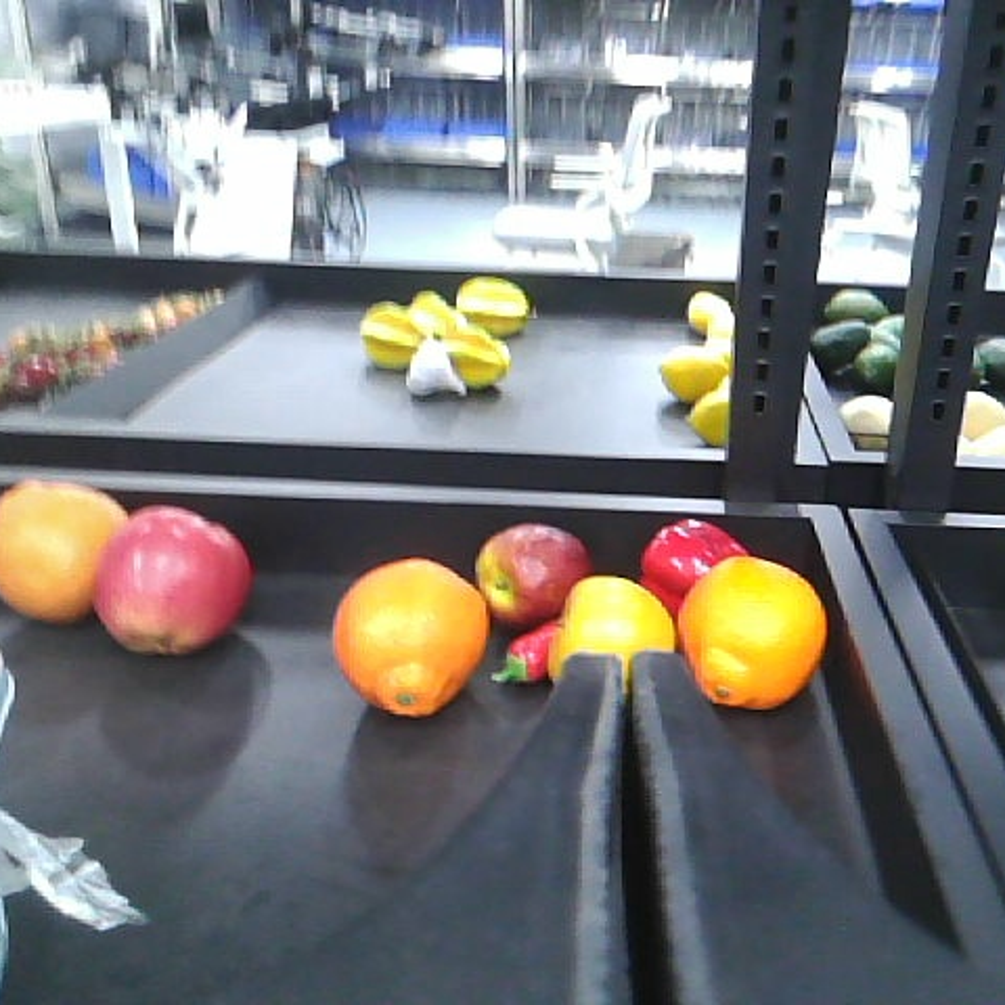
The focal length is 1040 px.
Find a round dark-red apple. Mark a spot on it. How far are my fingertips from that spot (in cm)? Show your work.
Where the fingertips would meet: pixel (634, 729), depth ~ 12.0 cm
Round dark-red apple: pixel (174, 570), depth ~ 66.1 cm
Ahead = object depth - fingertip depth = 66.1 - 12.0 = 54.1 cm
Right of the fingertips ~ -29.0 cm
Down from the fingertips ~ 3.3 cm
Straight-line distance = sqrt(ahead**2 + right**2 + down**2) = sqrt(54.1**2 + (-29.0)**2 + 3.3**2) = 61.5 cm
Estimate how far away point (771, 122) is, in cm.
68.1
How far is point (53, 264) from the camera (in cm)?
151.7
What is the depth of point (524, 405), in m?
1.176
